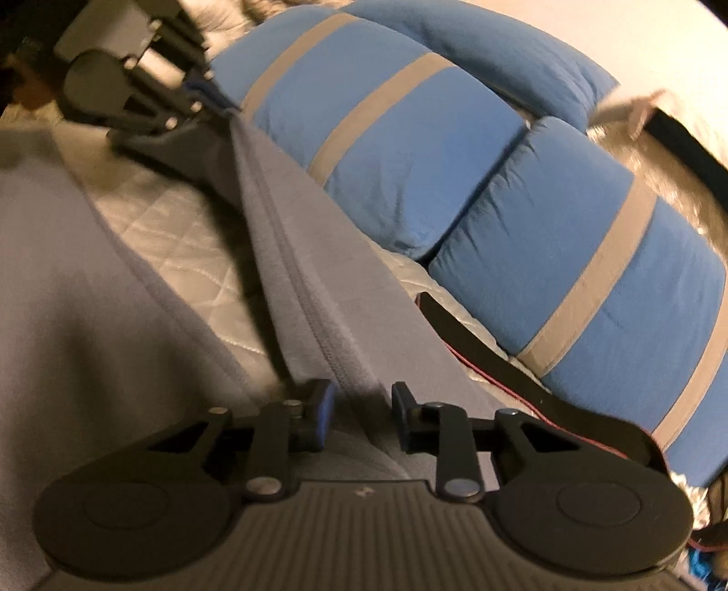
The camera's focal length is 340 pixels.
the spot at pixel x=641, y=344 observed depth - 11.8 in.
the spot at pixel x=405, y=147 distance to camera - 16.4 in.
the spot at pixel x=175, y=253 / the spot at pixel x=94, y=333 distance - 4.0 in.
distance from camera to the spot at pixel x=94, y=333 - 4.8 in.
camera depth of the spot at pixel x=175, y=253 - 8.3 in.
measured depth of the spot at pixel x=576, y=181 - 13.6 in.
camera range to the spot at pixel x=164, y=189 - 10.9 in.
